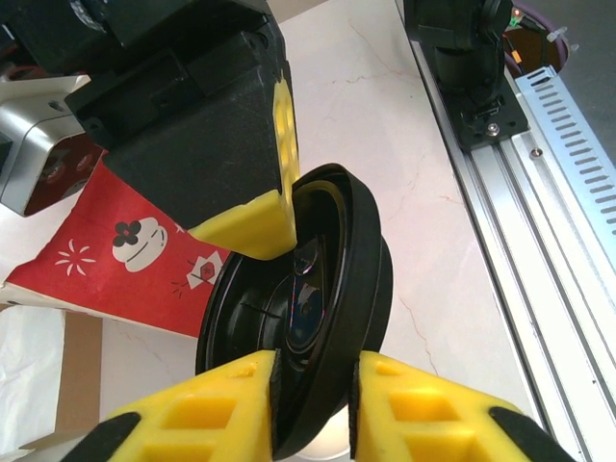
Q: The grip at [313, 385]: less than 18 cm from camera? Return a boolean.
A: True
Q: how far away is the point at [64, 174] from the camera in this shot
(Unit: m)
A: 0.158 m.
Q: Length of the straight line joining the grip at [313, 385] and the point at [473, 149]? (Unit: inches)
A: 15.4 in.
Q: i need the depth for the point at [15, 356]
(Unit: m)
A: 0.505 m.
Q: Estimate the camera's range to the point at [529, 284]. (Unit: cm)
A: 34.1 cm.
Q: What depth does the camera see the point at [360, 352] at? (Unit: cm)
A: 8.8 cm.
